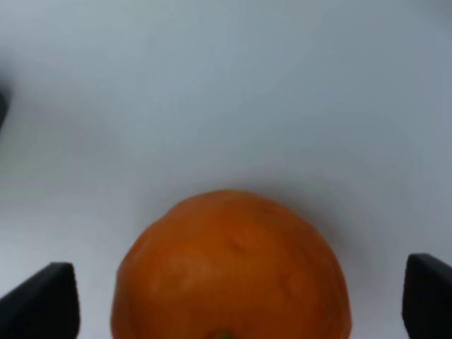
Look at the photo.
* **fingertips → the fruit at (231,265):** 0.010 metres
